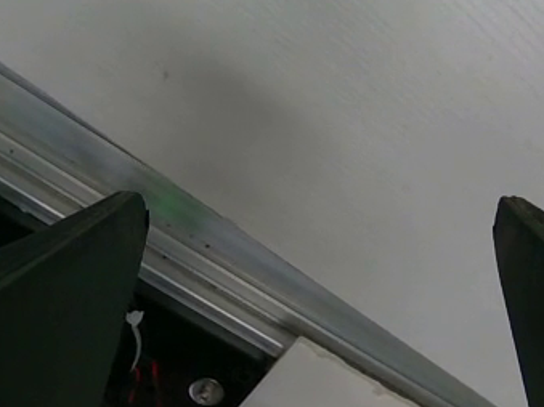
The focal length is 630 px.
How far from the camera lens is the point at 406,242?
341mm

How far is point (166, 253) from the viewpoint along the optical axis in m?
0.368

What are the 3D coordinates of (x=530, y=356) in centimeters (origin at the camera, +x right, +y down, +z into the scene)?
(5.1, 3.0, 12.4)

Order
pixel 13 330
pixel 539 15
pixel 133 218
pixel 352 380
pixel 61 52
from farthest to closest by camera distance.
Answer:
pixel 352 380, pixel 61 52, pixel 539 15, pixel 133 218, pixel 13 330

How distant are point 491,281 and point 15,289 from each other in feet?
0.973

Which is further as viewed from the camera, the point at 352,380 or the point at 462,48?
the point at 352,380

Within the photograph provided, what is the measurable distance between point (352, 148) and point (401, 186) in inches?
1.34

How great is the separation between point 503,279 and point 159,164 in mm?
226

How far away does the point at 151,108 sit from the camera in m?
0.322

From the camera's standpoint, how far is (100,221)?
0.129 metres

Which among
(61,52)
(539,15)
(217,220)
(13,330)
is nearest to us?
(13,330)

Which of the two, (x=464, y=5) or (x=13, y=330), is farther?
(x=464, y=5)

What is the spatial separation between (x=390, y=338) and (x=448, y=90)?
5.98 inches

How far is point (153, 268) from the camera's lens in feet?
1.206

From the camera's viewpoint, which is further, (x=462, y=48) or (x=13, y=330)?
(x=462, y=48)

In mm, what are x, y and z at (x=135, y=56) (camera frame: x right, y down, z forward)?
(-66, -72, 311)

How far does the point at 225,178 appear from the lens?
0.335 metres

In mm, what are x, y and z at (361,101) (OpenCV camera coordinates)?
(45, -51, 309)

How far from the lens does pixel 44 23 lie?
1.010 ft

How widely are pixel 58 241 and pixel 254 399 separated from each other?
29.9 centimetres

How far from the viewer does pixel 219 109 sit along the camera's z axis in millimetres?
318

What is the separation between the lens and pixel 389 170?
32.3 cm

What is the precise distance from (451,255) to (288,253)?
9.0 cm
